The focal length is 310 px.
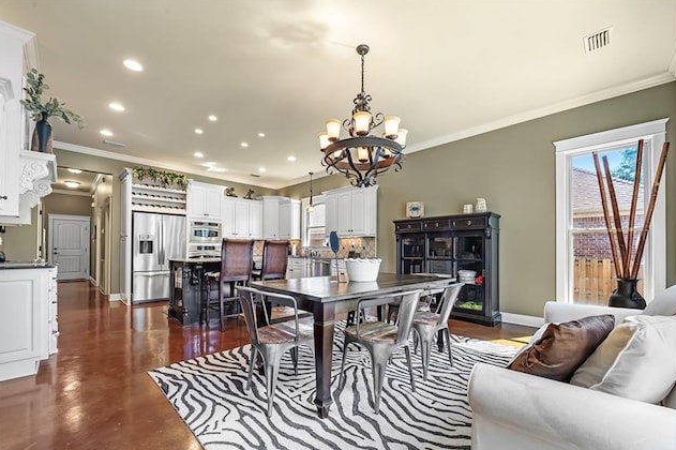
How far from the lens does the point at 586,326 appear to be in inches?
52.4

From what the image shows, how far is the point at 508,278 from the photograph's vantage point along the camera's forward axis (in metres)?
4.54

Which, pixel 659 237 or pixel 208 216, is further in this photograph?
pixel 208 216

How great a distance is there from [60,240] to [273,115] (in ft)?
32.4

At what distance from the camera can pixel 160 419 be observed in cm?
204

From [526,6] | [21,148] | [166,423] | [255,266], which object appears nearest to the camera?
[166,423]

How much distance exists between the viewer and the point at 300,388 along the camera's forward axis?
2449 mm

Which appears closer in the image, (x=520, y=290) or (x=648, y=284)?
(x=648, y=284)

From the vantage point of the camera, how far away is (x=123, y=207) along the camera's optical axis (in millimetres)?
6316

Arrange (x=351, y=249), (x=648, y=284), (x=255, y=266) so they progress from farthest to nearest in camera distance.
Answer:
(x=351, y=249)
(x=255, y=266)
(x=648, y=284)

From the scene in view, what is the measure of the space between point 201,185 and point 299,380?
19.1 ft

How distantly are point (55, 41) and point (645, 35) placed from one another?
5.34 meters

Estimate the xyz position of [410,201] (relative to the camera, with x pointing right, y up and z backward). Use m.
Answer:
(1.36, 0.43, -5.75)

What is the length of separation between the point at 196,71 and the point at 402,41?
2.15 m

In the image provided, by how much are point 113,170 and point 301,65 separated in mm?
5432

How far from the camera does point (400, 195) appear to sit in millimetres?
5980

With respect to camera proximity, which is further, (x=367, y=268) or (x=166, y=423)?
(x=367, y=268)

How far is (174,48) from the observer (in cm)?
291

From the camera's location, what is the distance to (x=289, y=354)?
3285 millimetres

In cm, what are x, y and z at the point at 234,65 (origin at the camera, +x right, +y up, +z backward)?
(-107, 164, -318)

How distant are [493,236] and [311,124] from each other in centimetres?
318

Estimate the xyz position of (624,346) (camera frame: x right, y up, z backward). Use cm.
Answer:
(104, -44, -113)

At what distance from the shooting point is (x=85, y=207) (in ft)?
34.1
